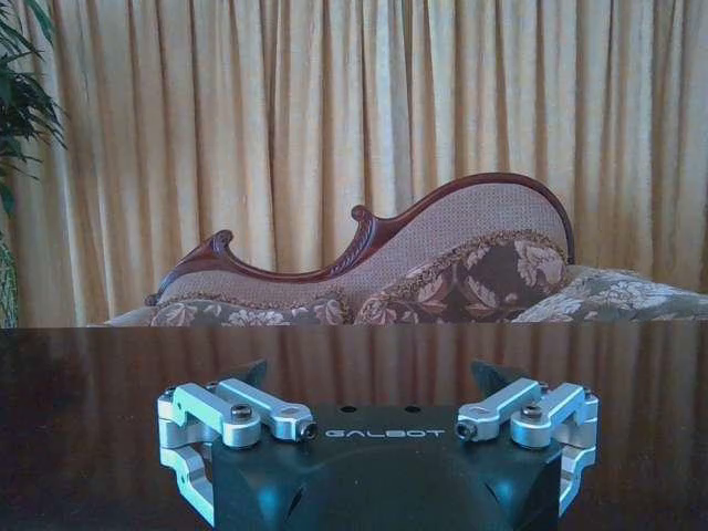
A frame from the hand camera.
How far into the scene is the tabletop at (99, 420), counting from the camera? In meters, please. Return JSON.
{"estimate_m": 0.31}
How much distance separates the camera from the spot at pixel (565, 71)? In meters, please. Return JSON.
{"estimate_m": 2.08}
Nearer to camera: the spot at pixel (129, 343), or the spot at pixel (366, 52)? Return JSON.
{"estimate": "spot at pixel (129, 343)"}
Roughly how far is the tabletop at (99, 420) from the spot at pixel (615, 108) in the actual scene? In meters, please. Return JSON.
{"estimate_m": 2.51}
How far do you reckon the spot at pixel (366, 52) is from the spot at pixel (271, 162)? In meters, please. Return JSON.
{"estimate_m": 0.72}
